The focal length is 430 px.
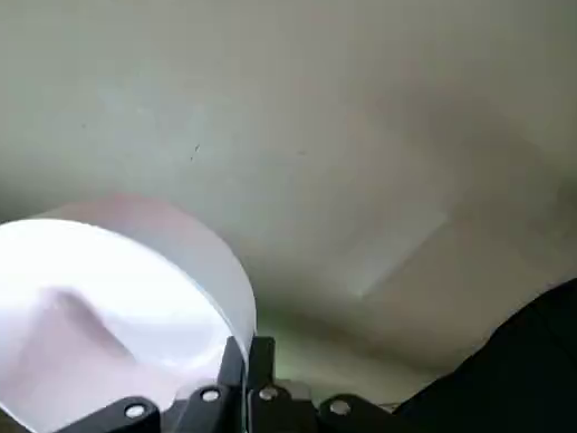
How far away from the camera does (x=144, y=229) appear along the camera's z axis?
0.445ft

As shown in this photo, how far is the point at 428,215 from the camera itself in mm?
528

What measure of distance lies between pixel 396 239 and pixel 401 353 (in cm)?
27.9

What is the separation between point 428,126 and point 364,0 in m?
0.150

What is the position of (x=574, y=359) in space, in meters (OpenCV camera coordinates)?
(0.437, 0.219, 0.674)

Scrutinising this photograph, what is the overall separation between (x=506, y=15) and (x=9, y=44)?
41.0cm

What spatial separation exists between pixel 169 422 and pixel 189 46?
0.303 meters

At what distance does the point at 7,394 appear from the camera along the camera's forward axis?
16.6 cm

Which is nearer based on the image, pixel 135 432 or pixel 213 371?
pixel 135 432

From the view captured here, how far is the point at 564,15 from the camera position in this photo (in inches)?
15.46

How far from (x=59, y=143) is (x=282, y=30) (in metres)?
0.215

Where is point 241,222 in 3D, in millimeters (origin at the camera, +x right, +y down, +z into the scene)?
(-51, 7, 473)

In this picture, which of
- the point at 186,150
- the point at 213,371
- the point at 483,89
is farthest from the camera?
the point at 483,89

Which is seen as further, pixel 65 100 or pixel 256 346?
pixel 65 100

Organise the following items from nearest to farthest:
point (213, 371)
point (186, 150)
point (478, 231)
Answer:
point (213, 371)
point (186, 150)
point (478, 231)

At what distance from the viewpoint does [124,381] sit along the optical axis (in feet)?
0.653

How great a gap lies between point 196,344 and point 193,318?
0.015m

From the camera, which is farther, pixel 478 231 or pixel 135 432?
pixel 478 231

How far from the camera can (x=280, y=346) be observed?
643 millimetres

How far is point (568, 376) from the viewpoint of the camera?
67.0cm

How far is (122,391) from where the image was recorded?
196 mm

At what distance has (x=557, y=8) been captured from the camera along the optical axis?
1.268 ft

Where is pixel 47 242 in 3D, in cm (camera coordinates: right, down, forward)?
(-9.6, 1.0, 16.9)
